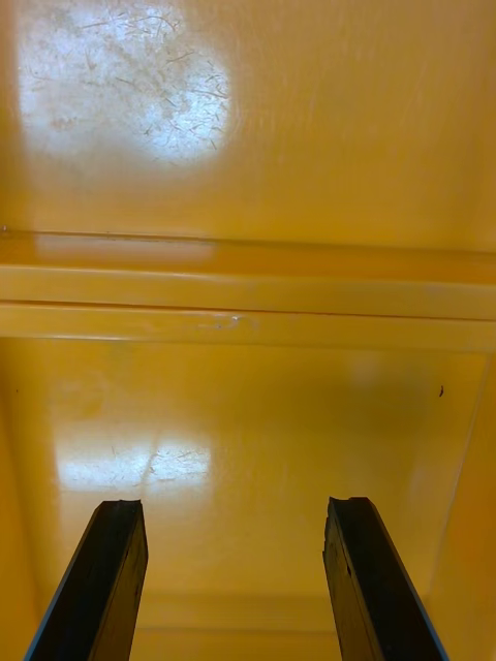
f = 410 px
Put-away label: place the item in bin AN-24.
Distance between the spot at x=424, y=551 and the rims at x=248, y=300 please
Report lengths in centimetres. approx. 25.4 cm
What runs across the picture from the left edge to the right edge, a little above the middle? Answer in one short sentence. It is a raised, glossy yellow-orange ledge with a seam along it.
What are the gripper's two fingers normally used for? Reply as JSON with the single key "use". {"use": "grasping and holding objects"}
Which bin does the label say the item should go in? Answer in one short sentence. The item should go in bin AN-24.
Camera-to-spot at x=104, y=171 range? Report lengths in centimetres. approx. 21.2 cm
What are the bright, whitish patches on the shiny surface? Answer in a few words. Reflections of light
Give me the range from the camera to the rims at x=248, y=300. Report lengths in centimetres. approx. 16.7 cm
